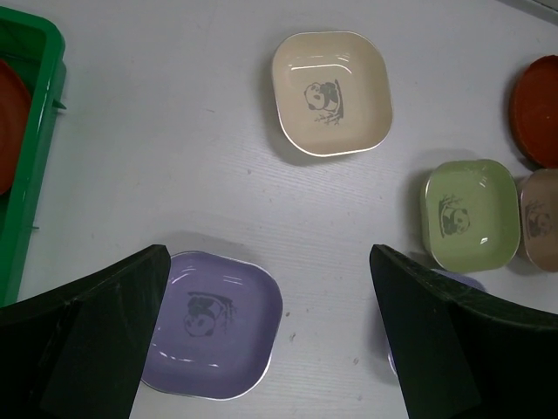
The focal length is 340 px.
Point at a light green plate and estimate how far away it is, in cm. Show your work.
Pixel: (469, 207)
Edge pixels: (467, 160), (474, 271)
Size in pixels = √((474 − 467)² + (271 − 160)²) = 111 px
Physical size ≈ 14.6 cm
Depth = focal length × physical size / size in pixels = 340 × 14.6 / 111 = 44.7 cm
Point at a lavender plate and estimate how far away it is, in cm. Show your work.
Pixel: (221, 307)
Edge pixels: (198, 396), (233, 259)
Size in pixels = √((233 − 198)² + (396 − 259)²) = 141 px
Physical size ≈ 14.3 cm
Depth = focal length × physical size / size in pixels = 340 × 14.3 / 141 = 34.5 cm
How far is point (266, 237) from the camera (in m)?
0.399
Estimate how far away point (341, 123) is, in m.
0.428
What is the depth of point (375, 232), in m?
0.434
